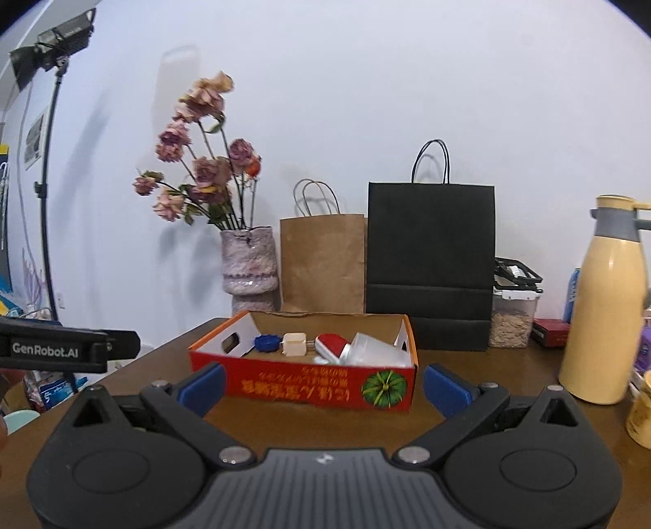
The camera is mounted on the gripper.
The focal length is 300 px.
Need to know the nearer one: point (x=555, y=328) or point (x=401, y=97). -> point (x=555, y=328)
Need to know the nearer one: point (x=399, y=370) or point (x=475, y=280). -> point (x=399, y=370)
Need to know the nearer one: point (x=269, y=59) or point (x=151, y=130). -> point (x=269, y=59)
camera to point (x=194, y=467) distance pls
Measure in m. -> 0.045
